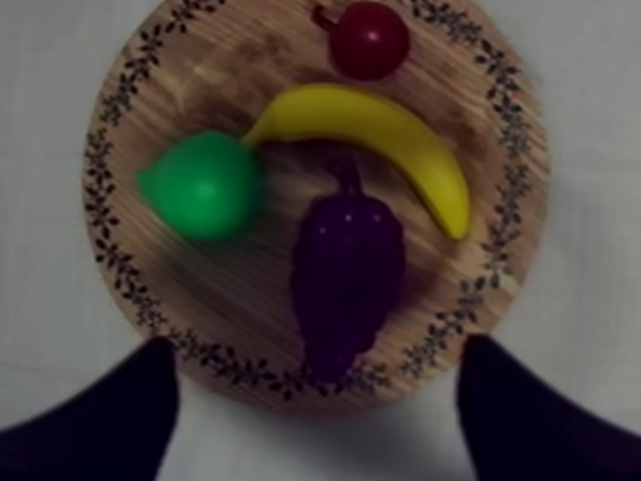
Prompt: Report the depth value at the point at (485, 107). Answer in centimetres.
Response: About 32.0 centimetres.

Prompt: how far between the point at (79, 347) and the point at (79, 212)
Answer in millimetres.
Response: About 99 millimetres.

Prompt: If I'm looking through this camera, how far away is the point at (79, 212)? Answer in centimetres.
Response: About 36.4 centimetres.

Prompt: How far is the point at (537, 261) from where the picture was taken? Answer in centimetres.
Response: About 33.0 centimetres.

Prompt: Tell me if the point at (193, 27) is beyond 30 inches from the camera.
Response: No.

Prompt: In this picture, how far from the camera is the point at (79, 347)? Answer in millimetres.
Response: About 370 millimetres.

